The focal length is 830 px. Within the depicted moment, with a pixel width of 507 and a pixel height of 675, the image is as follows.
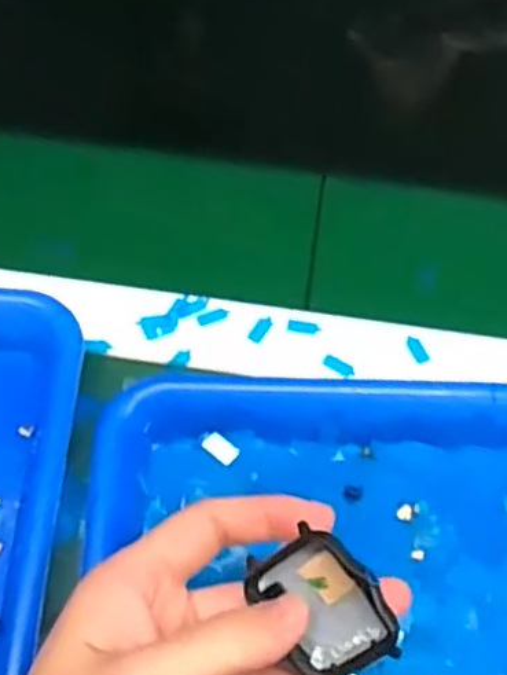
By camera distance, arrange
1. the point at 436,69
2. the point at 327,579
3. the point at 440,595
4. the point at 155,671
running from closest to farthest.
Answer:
the point at 155,671, the point at 327,579, the point at 440,595, the point at 436,69

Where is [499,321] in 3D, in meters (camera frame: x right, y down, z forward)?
(0.310, -0.019, 1.053)

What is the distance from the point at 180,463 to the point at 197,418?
21mm

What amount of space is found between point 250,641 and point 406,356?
0.657 ft

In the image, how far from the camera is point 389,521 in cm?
35.1

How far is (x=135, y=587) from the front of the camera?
252 mm

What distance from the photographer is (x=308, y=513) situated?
27.9cm

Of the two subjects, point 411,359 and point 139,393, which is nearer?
point 139,393

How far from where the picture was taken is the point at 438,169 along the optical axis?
103.8 cm

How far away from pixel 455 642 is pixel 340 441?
9.7 centimetres

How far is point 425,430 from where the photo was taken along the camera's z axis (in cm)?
36.3

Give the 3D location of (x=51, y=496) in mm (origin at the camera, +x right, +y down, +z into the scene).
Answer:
(-81, 64, 329)

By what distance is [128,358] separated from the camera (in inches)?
15.50

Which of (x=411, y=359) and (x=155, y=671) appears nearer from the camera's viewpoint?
(x=155, y=671)

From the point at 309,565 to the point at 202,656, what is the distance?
0.048m

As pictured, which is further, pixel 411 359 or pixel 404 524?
pixel 411 359

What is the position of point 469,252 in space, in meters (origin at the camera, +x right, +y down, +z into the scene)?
(0.267, -0.104, 1.041)

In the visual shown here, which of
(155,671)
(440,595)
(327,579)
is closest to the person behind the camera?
(155,671)

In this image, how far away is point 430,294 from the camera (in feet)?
3.472

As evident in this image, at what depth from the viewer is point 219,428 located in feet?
1.206

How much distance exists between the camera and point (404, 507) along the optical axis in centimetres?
35.5

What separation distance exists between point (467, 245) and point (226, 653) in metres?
0.880

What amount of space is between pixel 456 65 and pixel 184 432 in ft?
2.485
